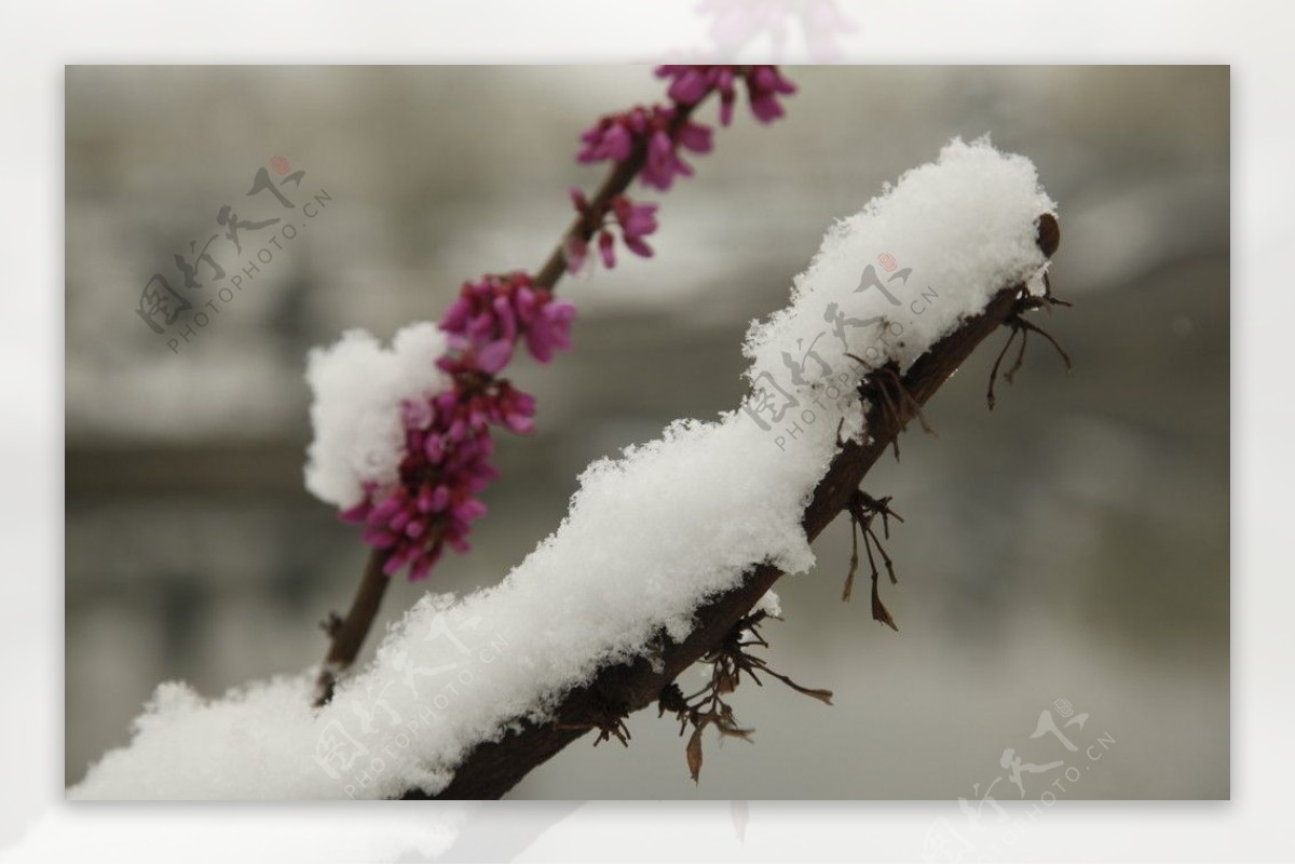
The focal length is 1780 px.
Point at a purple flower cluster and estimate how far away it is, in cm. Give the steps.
Position in the image: (535, 323)
Edges: (380, 548), (718, 66)
Span in the image = √((718 − 380)² + (548 − 66)²) = 589 px
Physical span ≈ 11.2 cm
Depth = focal length × physical span ÷ span in the image = 1780 × 11.2 ÷ 589 = 33.8 cm
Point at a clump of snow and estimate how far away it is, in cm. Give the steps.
Position in the image: (608, 530)
Edges: (71, 794), (1050, 203)
Span in the image = √((1050 − 71)² + (794 − 203)²) = 1144 px
Physical span ≈ 20.2 cm
Depth = focal length × physical span ÷ span in the image = 1780 × 20.2 ÷ 1144 = 31.4 cm
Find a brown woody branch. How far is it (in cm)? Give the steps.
Position in the image: (731, 605)
Edges: (404, 797), (1051, 247)
Span in the image = √((1051 − 404)² + (797 − 247)²) = 849 px
Physical span ≈ 13.9 cm
Depth = focal length × physical span ÷ span in the image = 1780 × 13.9 ÷ 849 = 29.1 cm
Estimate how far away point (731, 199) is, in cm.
34.7
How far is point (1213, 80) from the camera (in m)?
0.352
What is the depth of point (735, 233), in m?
0.348
